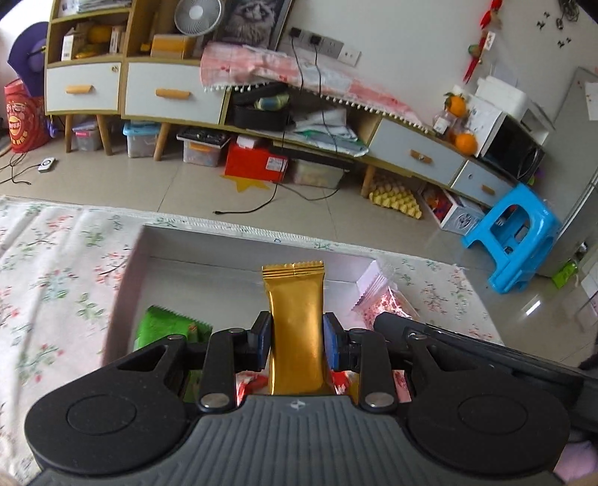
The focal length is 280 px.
- Which of the point at (244, 179) and the point at (188, 191) is the camera farther from? Tell me briefly.
- Probably the point at (244, 179).
- Looking at this photo, is the point at (526, 200) or the point at (269, 84) farther from where the picture was taken? Tell me briefly.
- That would be the point at (526, 200).
- Say the depth of the point at (88, 138). Tell me briefly.
- Estimated at 80.7 cm.
- Give me the depth of the point at (237, 204). Tell me briefly.
- 89.4 cm.
